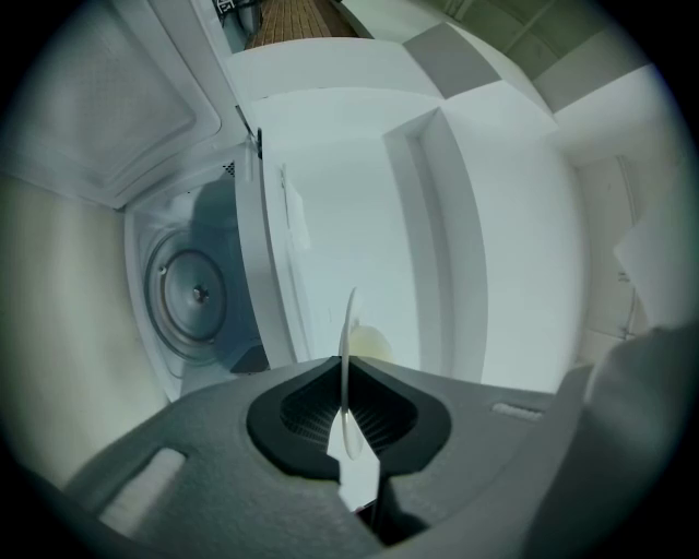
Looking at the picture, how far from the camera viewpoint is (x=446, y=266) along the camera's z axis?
1.794ft

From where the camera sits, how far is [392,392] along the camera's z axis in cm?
6.5

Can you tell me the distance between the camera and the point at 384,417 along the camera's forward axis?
6.7cm

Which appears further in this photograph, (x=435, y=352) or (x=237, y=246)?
(x=435, y=352)

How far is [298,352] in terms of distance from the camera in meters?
0.160

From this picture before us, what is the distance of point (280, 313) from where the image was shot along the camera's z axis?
5.98 inches

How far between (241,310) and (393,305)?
0.457 m

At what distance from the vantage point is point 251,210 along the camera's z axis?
141 mm

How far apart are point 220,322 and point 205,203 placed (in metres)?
0.247

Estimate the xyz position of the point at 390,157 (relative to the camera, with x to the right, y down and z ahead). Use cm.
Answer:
(15.7, -42.6, 50.4)

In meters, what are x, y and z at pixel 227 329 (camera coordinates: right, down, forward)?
(-0.274, 0.122, 0.323)

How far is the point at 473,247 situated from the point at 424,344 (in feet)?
1.245

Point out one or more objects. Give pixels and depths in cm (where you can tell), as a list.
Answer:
- bare turntable (194, 294): 24.4 cm
- plate (348, 325)

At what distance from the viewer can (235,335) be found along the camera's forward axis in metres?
0.341

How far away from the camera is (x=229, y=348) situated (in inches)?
11.94

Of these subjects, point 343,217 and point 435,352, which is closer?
point 343,217

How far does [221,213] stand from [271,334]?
1.024ft
